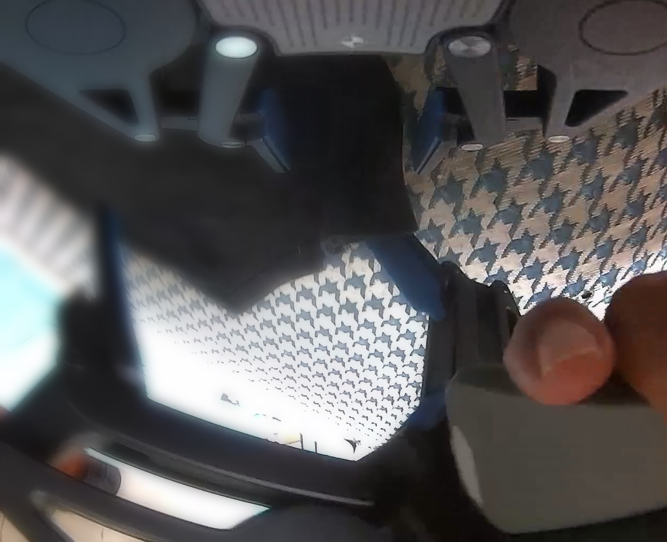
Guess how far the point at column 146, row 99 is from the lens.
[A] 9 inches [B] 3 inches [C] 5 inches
B
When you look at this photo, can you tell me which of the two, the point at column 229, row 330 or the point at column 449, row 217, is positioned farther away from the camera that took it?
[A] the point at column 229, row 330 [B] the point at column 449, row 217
A
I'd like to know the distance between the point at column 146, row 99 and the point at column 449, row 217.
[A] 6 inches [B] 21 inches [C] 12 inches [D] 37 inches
A
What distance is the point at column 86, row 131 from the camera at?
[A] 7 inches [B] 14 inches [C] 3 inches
A
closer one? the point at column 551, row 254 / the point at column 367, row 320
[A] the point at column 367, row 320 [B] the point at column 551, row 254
B
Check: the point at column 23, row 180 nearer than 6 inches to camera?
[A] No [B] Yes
A
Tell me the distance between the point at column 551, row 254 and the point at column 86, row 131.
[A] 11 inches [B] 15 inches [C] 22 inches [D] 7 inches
A
